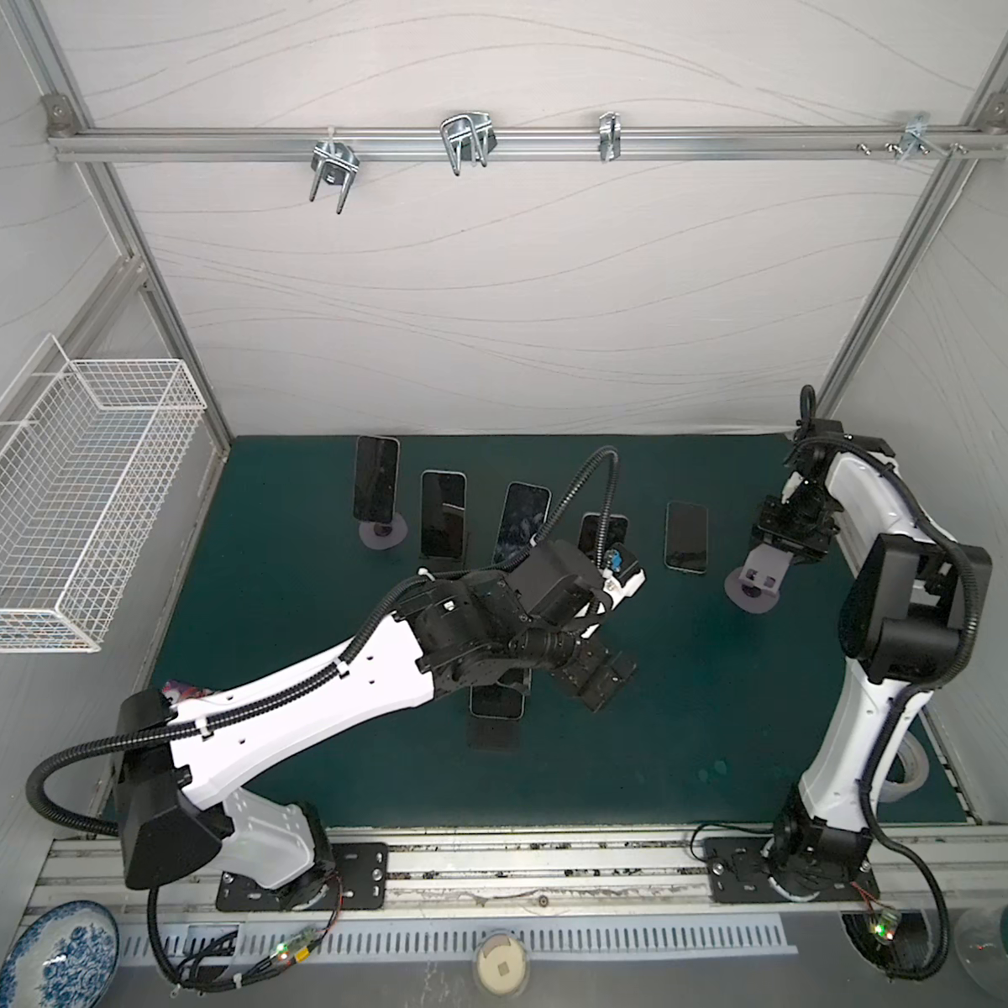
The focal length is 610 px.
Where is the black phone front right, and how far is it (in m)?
(687, 550), 1.065 m
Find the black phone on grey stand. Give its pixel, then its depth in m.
(527, 499), 0.974 m
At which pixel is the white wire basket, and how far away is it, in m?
(28, 548), 0.687 m
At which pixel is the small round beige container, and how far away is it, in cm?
(501, 959), 61.1 cm
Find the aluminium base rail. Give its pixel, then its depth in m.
(922, 874), 0.715 m
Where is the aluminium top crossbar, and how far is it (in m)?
(74, 140), 0.791 m
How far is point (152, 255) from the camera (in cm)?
96.4
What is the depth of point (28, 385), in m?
0.742
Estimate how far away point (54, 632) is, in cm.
57.1
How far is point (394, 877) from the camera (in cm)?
75.9
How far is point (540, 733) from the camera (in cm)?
86.9
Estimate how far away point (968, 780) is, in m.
0.880
